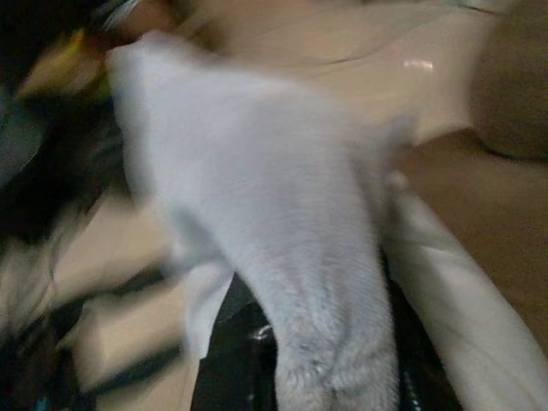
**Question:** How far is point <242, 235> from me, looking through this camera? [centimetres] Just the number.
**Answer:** 6.5

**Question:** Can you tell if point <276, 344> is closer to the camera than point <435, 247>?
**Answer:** Yes

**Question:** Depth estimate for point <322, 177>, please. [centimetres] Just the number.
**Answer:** 6.6

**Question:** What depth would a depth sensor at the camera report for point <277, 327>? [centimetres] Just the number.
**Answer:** 6.0

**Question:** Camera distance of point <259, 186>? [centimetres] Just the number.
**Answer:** 6.6

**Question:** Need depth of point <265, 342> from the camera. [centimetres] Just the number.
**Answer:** 6.2

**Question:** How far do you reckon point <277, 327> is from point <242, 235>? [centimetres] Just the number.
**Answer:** 1.7

